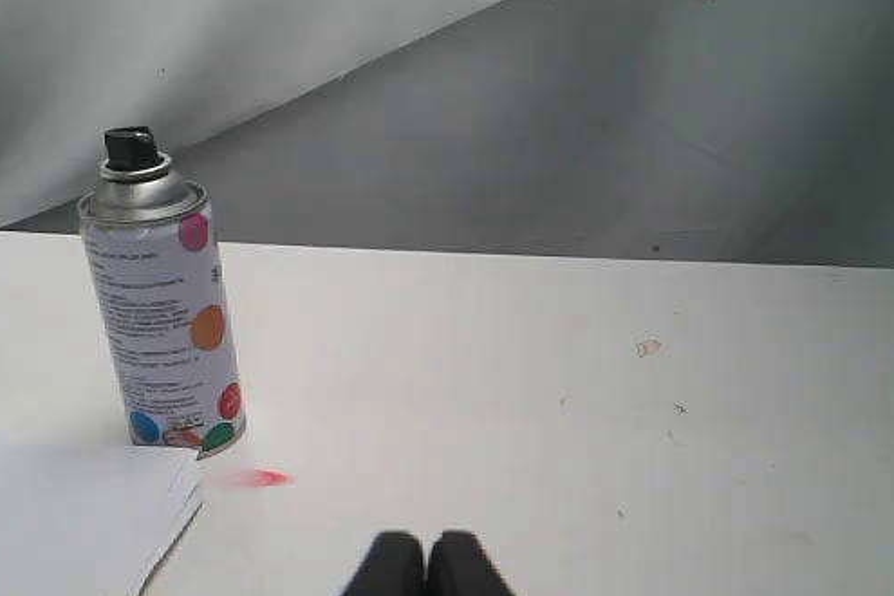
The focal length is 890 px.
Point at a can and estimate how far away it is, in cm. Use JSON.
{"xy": [163, 320], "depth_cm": 42.2}
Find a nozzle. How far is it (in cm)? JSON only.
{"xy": [129, 145], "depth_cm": 39.5}
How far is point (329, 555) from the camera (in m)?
0.397
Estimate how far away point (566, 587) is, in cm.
37.4
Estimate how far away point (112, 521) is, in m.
0.419
